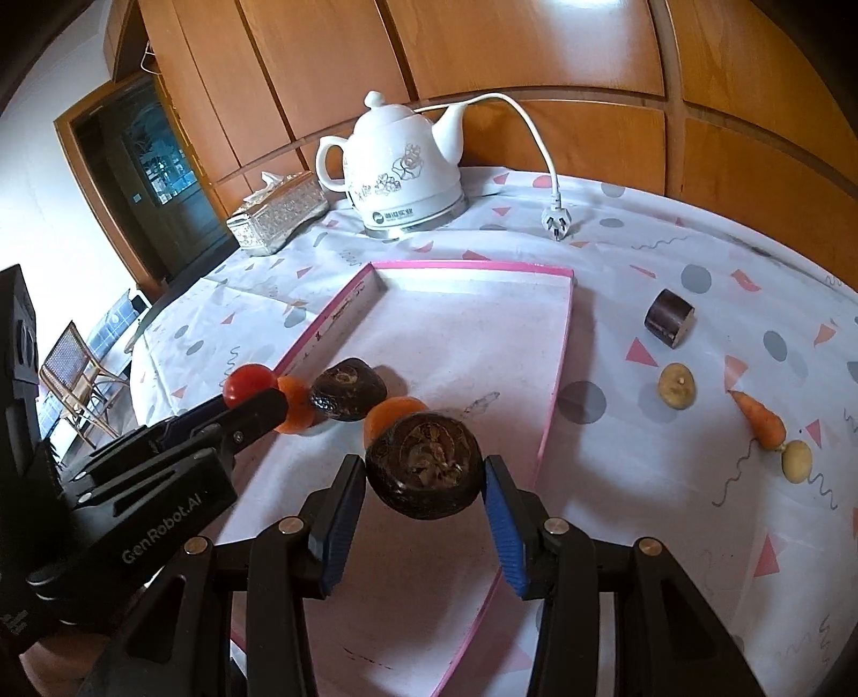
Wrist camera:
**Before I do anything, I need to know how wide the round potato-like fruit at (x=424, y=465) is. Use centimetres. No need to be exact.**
roughly 4 centimetres

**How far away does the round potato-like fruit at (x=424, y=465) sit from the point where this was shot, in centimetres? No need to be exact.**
roughly 11 centimetres

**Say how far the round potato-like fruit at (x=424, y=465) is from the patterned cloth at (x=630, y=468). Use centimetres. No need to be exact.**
roughly 12 centimetres

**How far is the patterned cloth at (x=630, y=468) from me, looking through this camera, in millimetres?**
roughly 146 millimetres

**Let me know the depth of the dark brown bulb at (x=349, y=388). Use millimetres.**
roughly 197 millimetres

